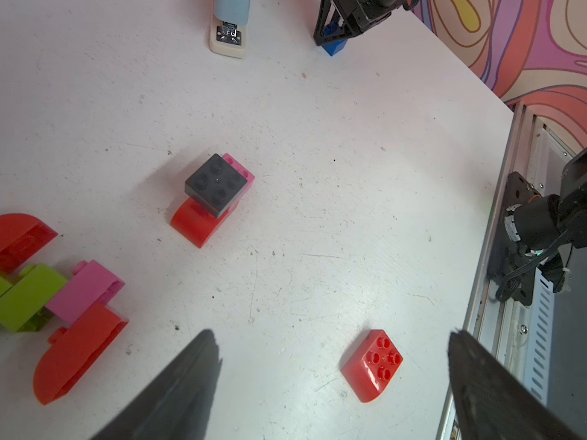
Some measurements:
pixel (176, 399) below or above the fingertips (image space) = below
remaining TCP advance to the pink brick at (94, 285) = 7.2 centimetres
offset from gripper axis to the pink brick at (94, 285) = 14.8 centimetres left and 4.6 centimetres down
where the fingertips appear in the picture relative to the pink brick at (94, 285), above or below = below
